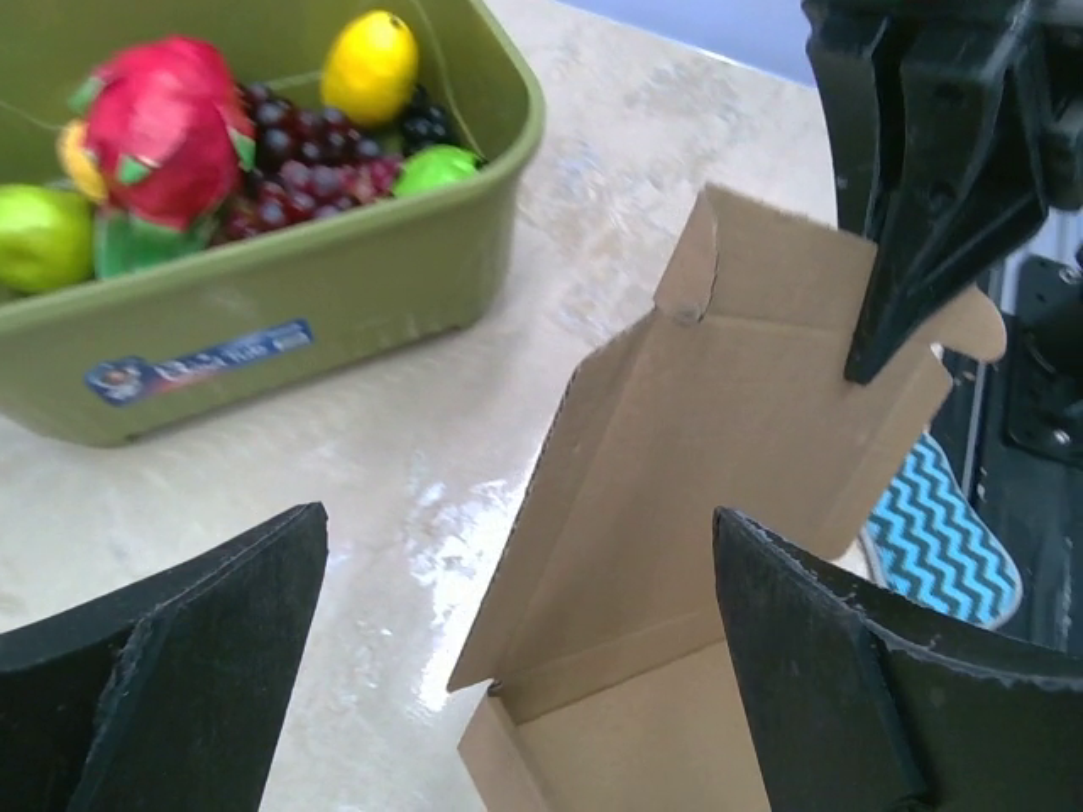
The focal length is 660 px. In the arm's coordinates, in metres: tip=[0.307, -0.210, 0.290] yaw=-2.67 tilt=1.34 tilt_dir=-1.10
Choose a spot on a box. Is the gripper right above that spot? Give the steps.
Box: pixel (720, 405)
Where the gripper would land: (515, 560)
Gap right in the image ≈ 0.060 m
Gap up in the image ≈ 0.048 m
Image right, in the arm's axes = (cos(yaw), sin(yaw)) = (cos(-2.67), sin(-2.67)) = (-0.891, -0.454)
Image up, in the arm's axes = (-sin(yaw), cos(yaw)) = (0.454, -0.891)
Move = gap right × image right + gap up × image up = 0.060 × (-0.891, -0.454) + 0.048 × (0.454, -0.891) = (-0.032, -0.070) m
Goal = tip + move = (0.307, -0.210) + (-0.032, -0.070) = (0.275, -0.280) m
Length of the move = √((-0.032)² + (-0.070)²) = 0.077 m
Lined up (within 0.02 m)? 0.077 ≥ 0.02, so no
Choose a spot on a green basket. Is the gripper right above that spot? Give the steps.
Green basket: pixel (295, 303)
Where the gripper would land: (515, 560)
Gap right in the image ≈ -0.128 m
Gap up in the image ≈ 0.180 m
Image right, in the arm's axes = (cos(yaw), sin(yaw)) = (cos(-2.67), sin(-2.67)) = (-0.891, -0.454)
Image up, in the arm's axes = (-sin(yaw), cos(yaw)) = (0.454, -0.891)
Move = gap right × image right + gap up × image up = -0.128 × (-0.891, -0.454) + 0.180 × (0.454, -0.891) = (0.196, -0.102) m
Goal = tip + move = (0.307, -0.210) + (0.196, -0.102) = (0.503, -0.312) m
Length of the move = √(0.196² + (-0.102)²) = 0.221 m
Lined up (within 0.02 m)? 0.221 ≥ 0.02, so no
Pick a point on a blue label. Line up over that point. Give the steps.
Blue label: pixel (122, 381)
Where the gripper would land: (515, 560)
Gap right in the image ≈ -0.222 m
Gap up in the image ≈ 0.139 m
Image right, in the arm's axes = (cos(yaw), sin(yaw)) = (cos(-2.67), sin(-2.67)) = (-0.891, -0.454)
Image up, in the arm's axes = (-sin(yaw), cos(yaw)) = (0.454, -0.891)
Move = gap right × image right + gap up × image up = -0.222 × (-0.891, -0.454) + 0.139 × (0.454, -0.891) = (0.261, -0.023) m
Goal = tip + move = (0.307, -0.210) + (0.261, -0.023) = (0.568, -0.233) m
Length of the move = √(0.261² + (-0.023)²) = 0.262 m
Already lined up (within 0.02 m)? 0.262 ≥ 0.02, so no
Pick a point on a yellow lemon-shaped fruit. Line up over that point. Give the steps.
Yellow lemon-shaped fruit: pixel (369, 68)
Where the gripper would land: (515, 560)
Gap right in the image ≈ -0.115 m
Gap up in the image ≈ 0.391 m
Image right, in the arm's axes = (cos(yaw), sin(yaw)) = (cos(-2.67), sin(-2.67)) = (-0.891, -0.454)
Image up, in the arm's axes = (-sin(yaw), cos(yaw)) = (0.454, -0.891)
Move = gap right × image right + gap up × image up = -0.115 × (-0.891, -0.454) + 0.391 × (0.454, -0.891) = (0.280, -0.296) m
Goal = tip + move = (0.307, -0.210) + (0.280, -0.296) = (0.587, -0.506) m
Length of the move = √(0.280² + (-0.296)²) = 0.407 m
Already lined up (within 0.02 m)? 0.407 ≥ 0.02, so no
